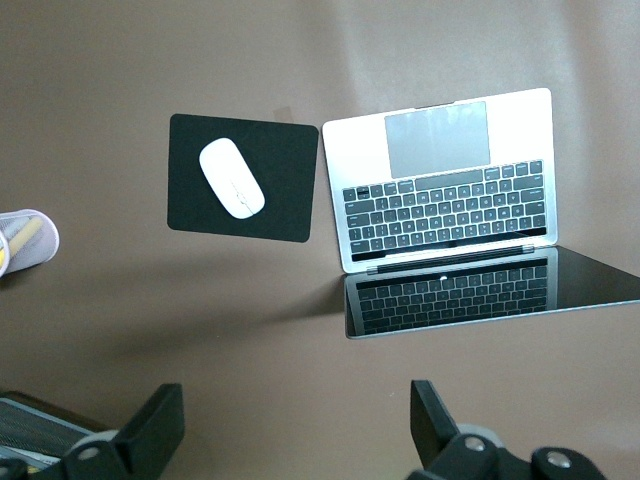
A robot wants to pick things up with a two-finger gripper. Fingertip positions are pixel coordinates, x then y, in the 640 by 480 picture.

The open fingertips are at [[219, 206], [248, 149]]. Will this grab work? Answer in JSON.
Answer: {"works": true}

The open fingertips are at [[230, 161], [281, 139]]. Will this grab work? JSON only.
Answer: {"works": false, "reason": "finger_hits_object"}

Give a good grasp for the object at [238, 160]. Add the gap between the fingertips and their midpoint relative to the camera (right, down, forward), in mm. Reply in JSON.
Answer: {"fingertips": [[210, 191], [256, 165]], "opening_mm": 76, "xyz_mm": [-124, -91, 535]}

